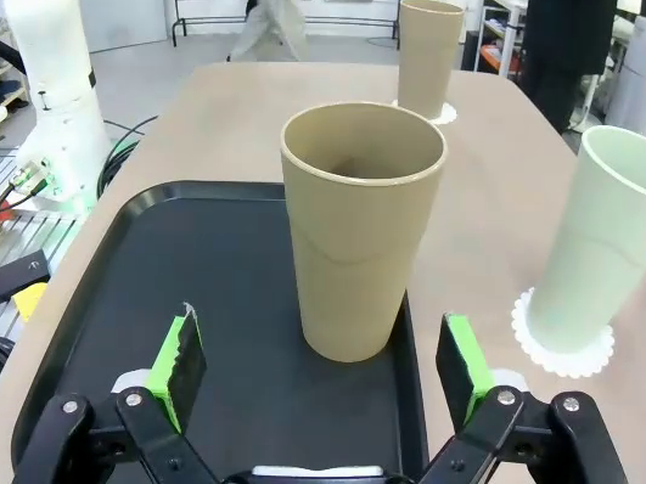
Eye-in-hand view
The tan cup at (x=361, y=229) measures 6.9 centimetres across.
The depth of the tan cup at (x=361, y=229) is 20.2 centimetres.
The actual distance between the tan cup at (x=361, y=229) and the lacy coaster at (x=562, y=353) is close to 21.3 centimetres.
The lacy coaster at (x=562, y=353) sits 28.7 centimetres from the camera.
